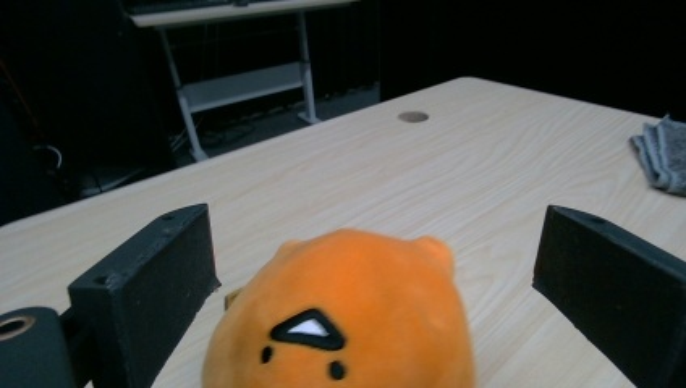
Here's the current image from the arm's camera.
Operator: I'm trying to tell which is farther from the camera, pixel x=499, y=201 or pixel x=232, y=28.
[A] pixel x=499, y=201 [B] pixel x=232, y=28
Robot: B
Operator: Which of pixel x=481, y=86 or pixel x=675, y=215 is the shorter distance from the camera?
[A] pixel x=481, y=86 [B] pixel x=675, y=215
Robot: B
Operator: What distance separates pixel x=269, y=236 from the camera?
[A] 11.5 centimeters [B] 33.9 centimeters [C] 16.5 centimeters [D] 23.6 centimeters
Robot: B
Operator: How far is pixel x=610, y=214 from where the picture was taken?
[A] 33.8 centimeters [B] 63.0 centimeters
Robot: A
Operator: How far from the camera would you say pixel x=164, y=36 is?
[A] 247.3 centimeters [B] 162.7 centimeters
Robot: B
